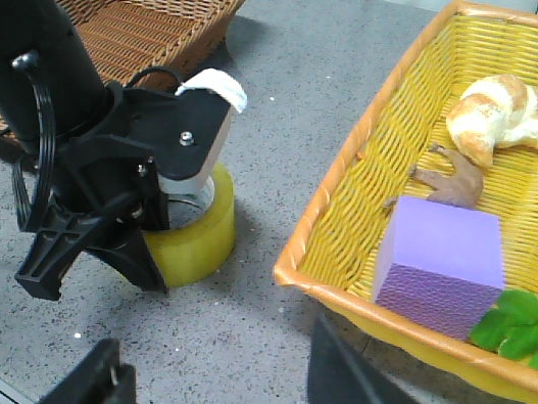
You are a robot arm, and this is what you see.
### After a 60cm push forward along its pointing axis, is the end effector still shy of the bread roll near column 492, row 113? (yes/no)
No.

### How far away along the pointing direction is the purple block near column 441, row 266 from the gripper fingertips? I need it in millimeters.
That'd be 166mm.

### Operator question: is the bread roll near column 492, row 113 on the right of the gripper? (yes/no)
Yes.

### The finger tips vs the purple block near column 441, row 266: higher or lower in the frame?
The finger tips are lower in the frame.

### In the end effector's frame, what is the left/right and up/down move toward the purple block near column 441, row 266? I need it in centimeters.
Go 12.9cm right and 4.8cm down.

